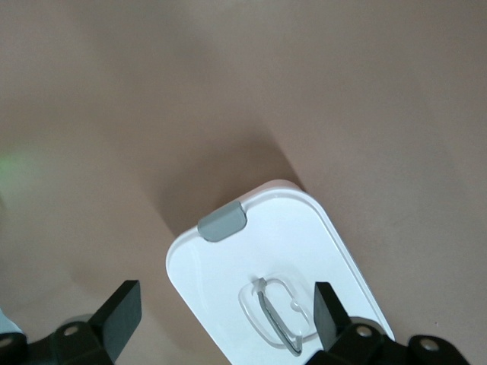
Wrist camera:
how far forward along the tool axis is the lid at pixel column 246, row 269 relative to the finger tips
22.6 centimetres
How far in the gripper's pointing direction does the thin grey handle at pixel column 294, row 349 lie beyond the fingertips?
20.9 centimetres
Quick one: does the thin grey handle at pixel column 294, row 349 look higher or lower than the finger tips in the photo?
lower
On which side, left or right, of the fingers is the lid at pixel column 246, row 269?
right
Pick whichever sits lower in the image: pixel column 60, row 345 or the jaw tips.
pixel column 60, row 345
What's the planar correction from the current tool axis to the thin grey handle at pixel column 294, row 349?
7.5 centimetres to the right, then 17.4 centimetres down
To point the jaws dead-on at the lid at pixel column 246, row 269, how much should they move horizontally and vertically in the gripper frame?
1.0 centimetres to the right, then 7.0 centimetres down
